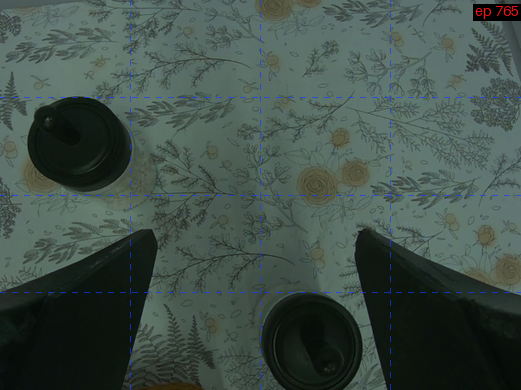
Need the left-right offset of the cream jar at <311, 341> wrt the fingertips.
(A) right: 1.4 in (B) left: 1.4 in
A

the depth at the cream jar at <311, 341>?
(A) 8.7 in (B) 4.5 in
A

